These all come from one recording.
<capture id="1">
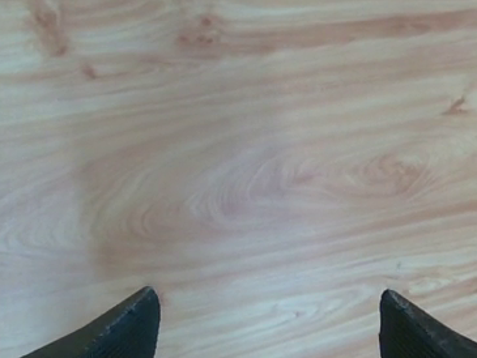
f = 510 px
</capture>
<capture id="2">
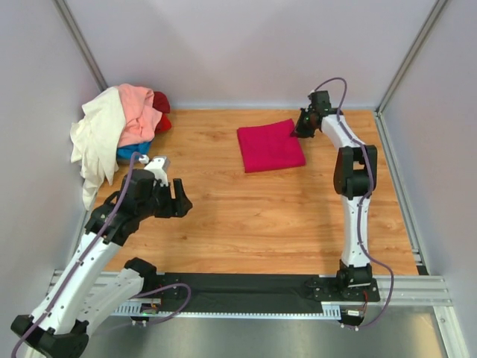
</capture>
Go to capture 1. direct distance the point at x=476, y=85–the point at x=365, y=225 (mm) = 141
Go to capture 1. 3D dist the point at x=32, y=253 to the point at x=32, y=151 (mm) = 59
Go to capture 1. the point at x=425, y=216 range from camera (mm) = 372
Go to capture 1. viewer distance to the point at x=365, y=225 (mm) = 359
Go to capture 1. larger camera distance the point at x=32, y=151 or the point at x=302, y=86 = point at x=302, y=86
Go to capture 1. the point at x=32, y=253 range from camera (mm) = 300
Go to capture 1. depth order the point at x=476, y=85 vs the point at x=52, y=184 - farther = point at x=476, y=85
